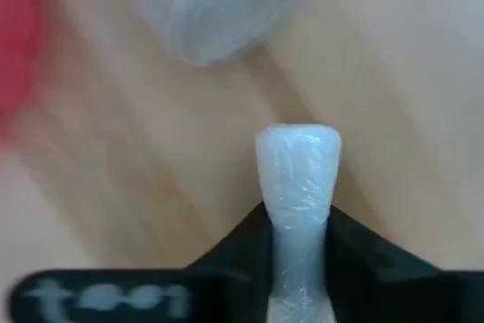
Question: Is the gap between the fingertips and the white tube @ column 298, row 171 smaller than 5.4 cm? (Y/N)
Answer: Y

